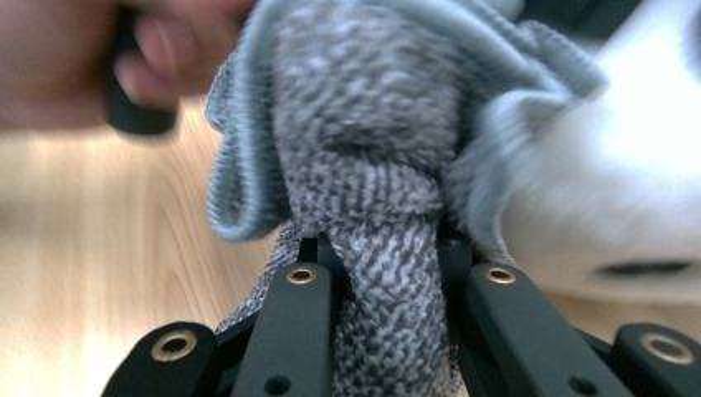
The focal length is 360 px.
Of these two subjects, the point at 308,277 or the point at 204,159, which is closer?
the point at 308,277

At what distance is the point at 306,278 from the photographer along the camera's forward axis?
0.239 feet

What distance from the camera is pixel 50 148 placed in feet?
0.90

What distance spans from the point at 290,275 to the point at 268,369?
0.96 inches

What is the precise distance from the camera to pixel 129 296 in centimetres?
18.9

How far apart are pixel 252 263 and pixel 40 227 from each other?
5.80 inches

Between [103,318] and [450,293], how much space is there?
0.612ft

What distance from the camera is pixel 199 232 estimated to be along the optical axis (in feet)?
0.69

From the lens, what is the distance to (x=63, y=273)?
0.663 ft

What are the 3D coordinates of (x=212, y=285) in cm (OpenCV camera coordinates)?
(-7.2, 4.6, 18.8)

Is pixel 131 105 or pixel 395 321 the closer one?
pixel 395 321

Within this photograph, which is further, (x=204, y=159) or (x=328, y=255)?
(x=204, y=159)

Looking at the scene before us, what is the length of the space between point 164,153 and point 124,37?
16.9 cm

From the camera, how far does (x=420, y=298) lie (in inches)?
2.71

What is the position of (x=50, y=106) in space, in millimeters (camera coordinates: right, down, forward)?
(-94, -29, 112)

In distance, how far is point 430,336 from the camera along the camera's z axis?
67 mm

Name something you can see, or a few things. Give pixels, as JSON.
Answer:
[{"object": "bunched grey cloth", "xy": [364, 166]}]

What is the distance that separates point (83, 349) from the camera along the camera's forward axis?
0.570ft
